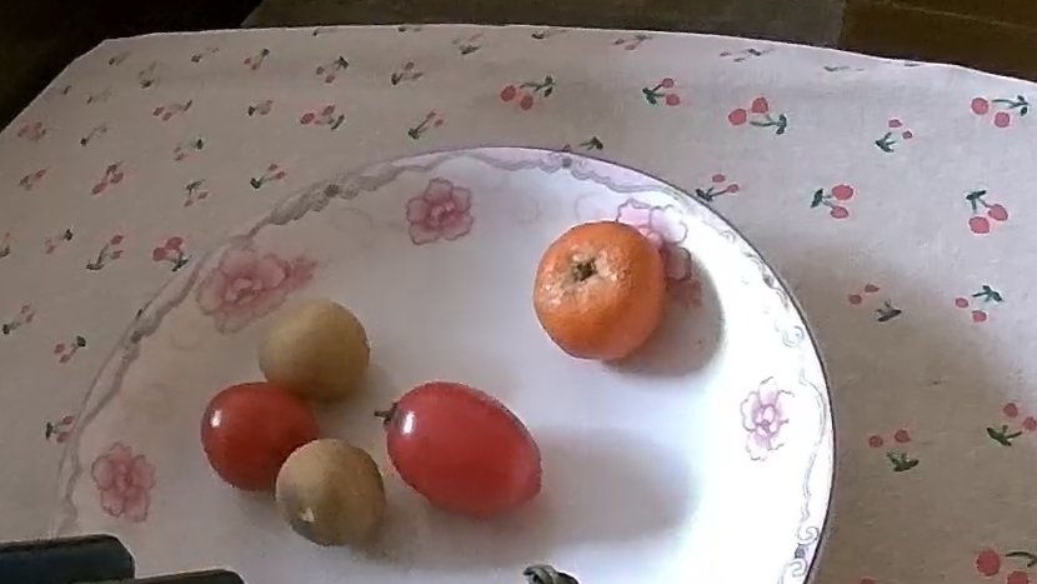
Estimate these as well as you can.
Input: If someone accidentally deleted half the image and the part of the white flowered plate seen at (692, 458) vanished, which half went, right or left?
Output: Right.
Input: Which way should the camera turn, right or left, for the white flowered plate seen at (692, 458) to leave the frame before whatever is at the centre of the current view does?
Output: Left.
